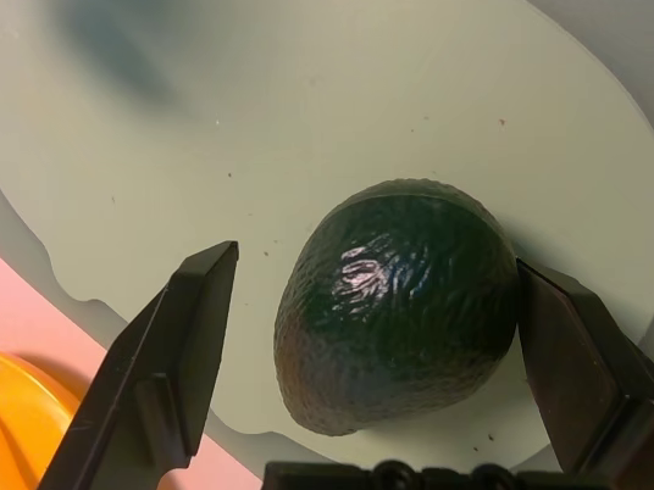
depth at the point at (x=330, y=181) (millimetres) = 167
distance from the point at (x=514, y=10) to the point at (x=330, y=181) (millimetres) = 75
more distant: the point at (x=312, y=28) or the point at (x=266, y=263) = point at (x=266, y=263)
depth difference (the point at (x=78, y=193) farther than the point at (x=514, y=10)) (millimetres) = 93
